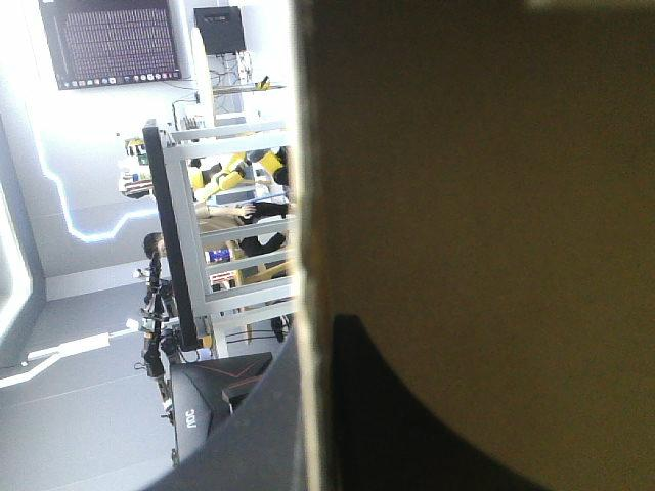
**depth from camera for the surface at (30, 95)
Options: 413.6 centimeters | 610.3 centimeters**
413.6 centimeters

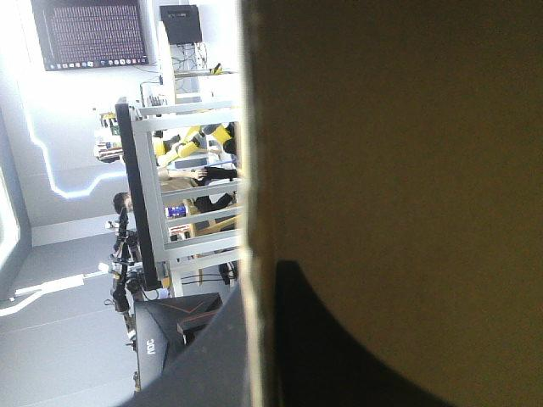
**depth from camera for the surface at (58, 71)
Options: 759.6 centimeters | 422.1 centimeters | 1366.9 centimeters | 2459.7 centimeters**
422.1 centimeters

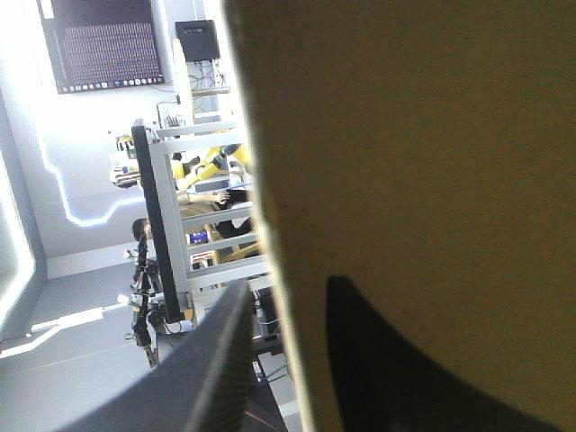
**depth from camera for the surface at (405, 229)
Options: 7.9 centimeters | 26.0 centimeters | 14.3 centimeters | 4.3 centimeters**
14.3 centimeters

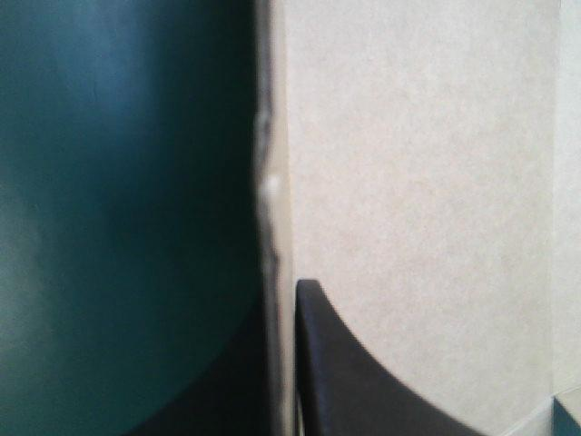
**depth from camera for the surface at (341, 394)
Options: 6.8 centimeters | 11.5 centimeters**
6.8 centimeters

